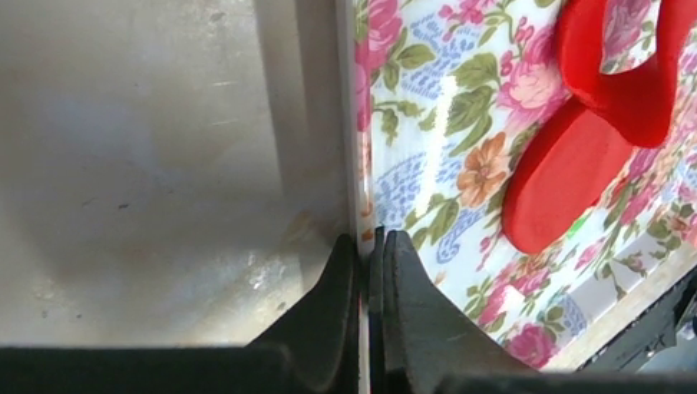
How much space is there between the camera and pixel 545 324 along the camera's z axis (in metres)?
0.279

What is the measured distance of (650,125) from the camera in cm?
16.9

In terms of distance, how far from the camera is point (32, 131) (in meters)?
0.088

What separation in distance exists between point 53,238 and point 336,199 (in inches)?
2.33

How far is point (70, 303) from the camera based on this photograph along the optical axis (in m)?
0.110

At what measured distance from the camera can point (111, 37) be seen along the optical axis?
86 millimetres

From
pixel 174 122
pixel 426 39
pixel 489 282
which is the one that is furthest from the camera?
pixel 489 282

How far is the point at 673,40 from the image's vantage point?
6.22 inches

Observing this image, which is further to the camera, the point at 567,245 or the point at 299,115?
the point at 567,245

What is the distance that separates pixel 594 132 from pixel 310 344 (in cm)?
13.5

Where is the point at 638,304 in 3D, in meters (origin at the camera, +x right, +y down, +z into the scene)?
(0.192, 0.071, 0.404)

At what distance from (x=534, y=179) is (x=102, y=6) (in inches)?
5.18

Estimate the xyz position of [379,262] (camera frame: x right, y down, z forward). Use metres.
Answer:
(0.006, 0.013, 0.126)

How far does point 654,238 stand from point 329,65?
25.7 centimetres

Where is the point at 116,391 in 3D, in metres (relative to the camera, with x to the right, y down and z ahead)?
(-0.012, 0.010, 0.034)

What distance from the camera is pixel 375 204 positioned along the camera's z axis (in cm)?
14.0

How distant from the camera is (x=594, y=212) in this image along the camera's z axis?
0.243m

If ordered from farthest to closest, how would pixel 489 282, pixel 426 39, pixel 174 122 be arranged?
pixel 489 282
pixel 426 39
pixel 174 122

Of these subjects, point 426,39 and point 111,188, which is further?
point 426,39

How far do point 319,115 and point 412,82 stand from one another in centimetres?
2.1

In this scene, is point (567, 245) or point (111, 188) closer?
point (111, 188)

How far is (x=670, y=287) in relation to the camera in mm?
460

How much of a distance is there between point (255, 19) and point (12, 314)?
0.205 feet
